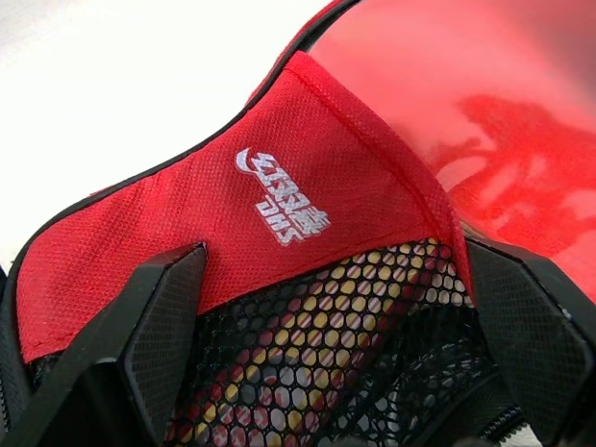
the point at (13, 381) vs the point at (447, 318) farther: point at (447, 318)
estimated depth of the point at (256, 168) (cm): 11.8
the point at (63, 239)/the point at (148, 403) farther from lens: point at (63, 239)
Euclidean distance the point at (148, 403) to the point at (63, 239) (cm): 6.5
